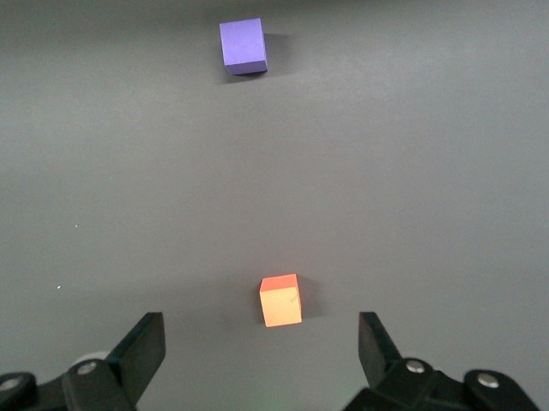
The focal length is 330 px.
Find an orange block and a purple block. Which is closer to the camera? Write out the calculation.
Orange block: pixel (281, 300), depth ≈ 54.6 cm
Purple block: pixel (244, 46), depth ≈ 48.8 cm
Compare the depths: 48.8 < 54.6
Closer: purple block
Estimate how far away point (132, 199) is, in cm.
58.9
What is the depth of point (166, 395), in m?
0.644
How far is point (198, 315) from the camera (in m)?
0.615
